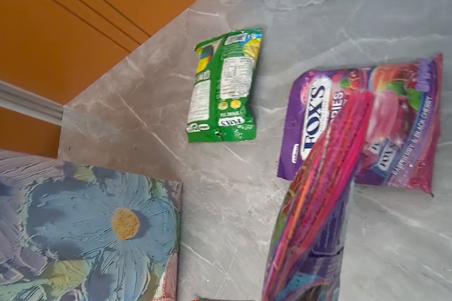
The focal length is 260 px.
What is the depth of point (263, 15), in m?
0.413
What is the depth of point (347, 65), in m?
0.321
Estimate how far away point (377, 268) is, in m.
0.260
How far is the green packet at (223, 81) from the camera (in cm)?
38.3
